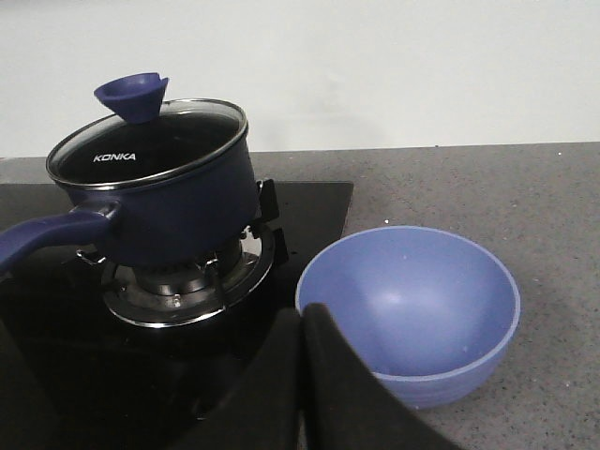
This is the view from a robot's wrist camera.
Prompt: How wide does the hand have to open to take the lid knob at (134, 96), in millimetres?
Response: Approximately 49 millimetres.

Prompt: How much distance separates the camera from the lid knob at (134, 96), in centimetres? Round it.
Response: I'd estimate 38 centimetres.

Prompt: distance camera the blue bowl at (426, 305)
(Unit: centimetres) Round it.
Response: The blue bowl at (426, 305) sits about 37 centimetres away.

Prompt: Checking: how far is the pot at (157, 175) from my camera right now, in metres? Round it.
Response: Maybe 0.34 metres.

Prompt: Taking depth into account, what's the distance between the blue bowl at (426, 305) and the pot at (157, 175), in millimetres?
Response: 235 millimetres

